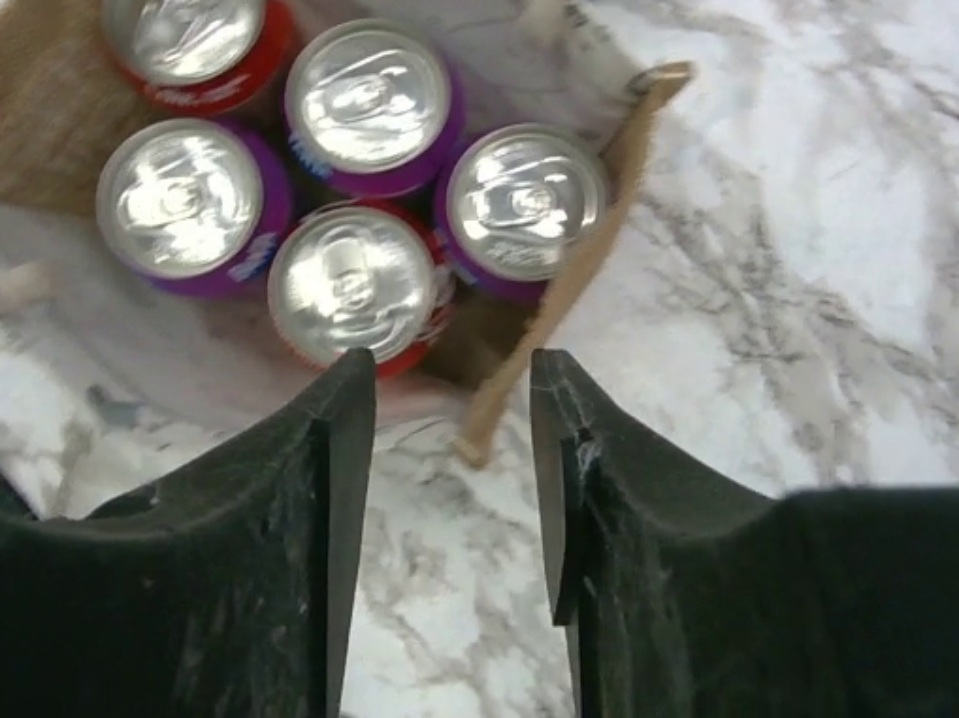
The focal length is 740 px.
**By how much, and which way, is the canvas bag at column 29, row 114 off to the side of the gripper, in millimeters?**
Left: 147 mm.

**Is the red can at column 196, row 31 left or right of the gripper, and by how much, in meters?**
Left: 0.091 m.

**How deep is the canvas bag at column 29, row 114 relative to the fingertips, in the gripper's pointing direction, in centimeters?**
Roughly 12.1 cm.

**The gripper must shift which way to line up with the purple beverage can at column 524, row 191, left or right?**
Right.

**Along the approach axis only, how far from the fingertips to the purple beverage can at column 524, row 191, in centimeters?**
Roughly 10.1 cm.

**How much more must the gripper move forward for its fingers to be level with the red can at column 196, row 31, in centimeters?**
Roughly 14.5 cm.

